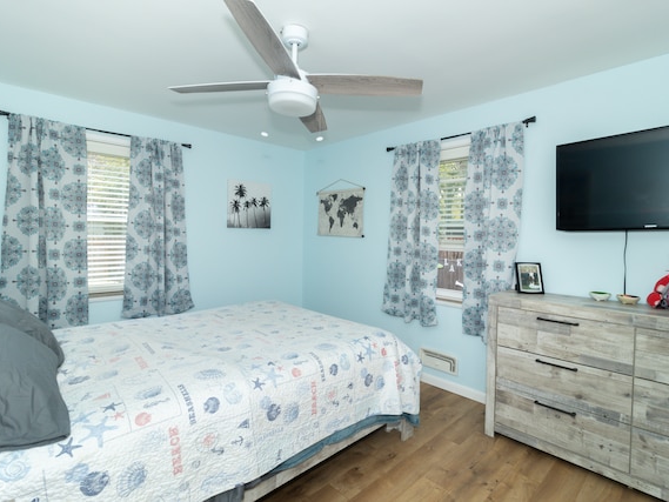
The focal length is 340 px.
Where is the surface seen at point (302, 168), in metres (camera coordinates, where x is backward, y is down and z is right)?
(-4.57, -1.10, -0.42)

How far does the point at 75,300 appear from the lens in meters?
3.00

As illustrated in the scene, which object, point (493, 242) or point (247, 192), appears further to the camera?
point (247, 192)

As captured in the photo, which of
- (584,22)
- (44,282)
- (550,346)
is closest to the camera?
(584,22)

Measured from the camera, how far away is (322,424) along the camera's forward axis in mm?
1806

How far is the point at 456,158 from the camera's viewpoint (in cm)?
301

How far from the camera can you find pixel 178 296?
11.4ft

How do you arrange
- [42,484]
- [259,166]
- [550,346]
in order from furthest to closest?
[259,166]
[550,346]
[42,484]

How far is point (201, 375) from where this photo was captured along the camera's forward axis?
1619 millimetres

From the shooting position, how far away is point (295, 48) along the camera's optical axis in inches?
72.7

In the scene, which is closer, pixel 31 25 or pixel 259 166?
pixel 31 25

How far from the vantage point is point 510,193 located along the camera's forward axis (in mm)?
2600

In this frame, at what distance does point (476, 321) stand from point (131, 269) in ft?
10.3

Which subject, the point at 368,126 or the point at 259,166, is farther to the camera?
the point at 259,166

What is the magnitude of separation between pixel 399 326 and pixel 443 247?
37.0 inches

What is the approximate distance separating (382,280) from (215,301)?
1.86 metres

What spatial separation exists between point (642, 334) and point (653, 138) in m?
1.13

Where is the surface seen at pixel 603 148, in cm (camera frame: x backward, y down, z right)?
(-207, -65, 171)

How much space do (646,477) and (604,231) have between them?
139 cm

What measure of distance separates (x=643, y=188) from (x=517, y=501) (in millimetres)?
1920

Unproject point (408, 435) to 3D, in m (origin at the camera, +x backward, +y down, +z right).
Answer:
(-2.32, 1.28, 0.52)

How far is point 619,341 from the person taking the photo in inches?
70.7

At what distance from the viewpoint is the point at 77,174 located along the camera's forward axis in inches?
118
